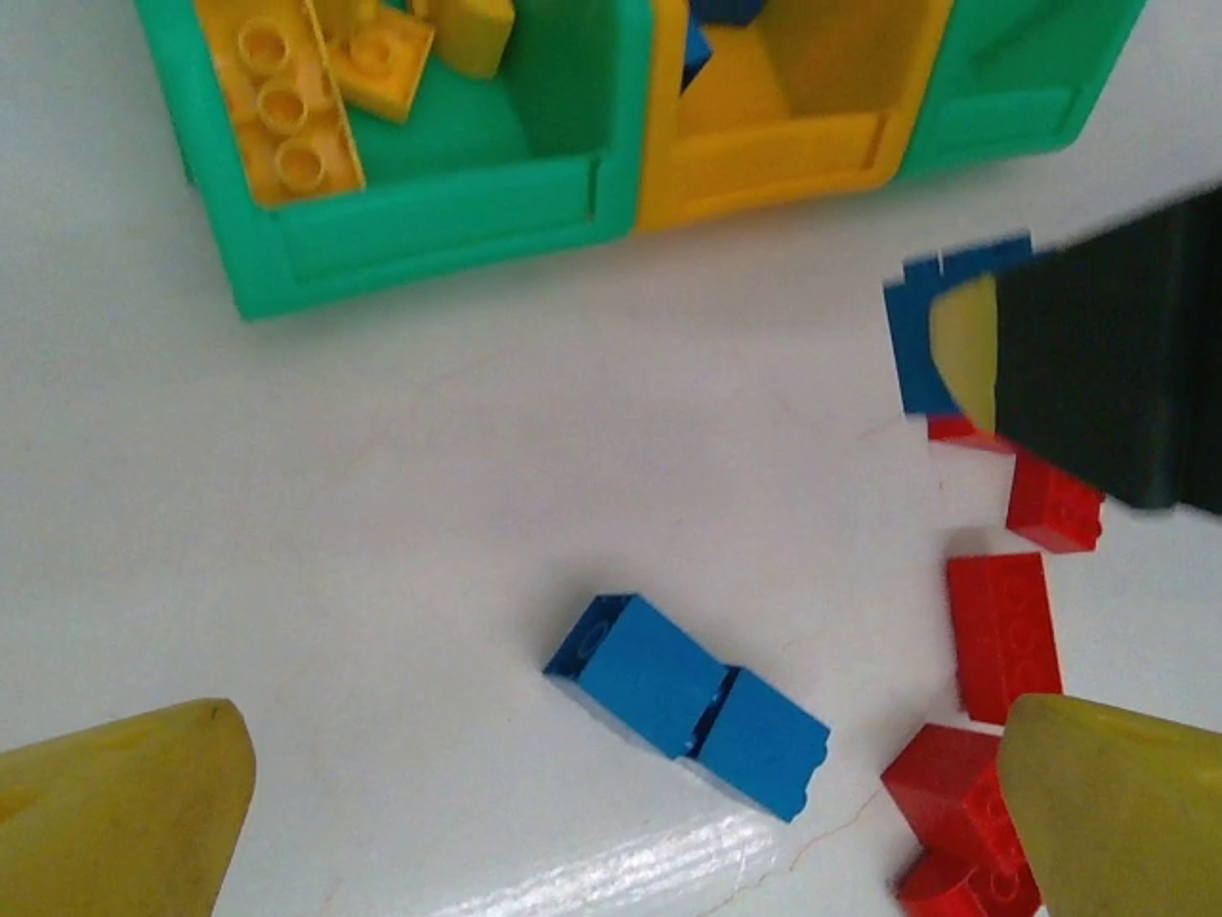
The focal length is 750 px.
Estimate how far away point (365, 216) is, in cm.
19.6
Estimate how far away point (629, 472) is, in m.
0.260
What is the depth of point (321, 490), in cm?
22.1
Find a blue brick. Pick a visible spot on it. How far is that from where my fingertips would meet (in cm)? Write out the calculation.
Where the fingertips would meet: at (624, 736), depth ≈ 9.4 cm
Blue brick: at (638, 667), depth ≈ 21.6 cm
Ahead = object depth - fingertip depth = 21.6 - 9.4 = 12.2 cm
Right of the fingertips ≈ 0.6 cm
Down from the fingertips ≈ 2.5 cm
Straight-line distance = √(ahead² + right² + down²) = √(12.2² + 0.6² + 2.5²) = 12.5 cm
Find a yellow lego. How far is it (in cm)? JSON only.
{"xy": [264, 42], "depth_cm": 20.6}
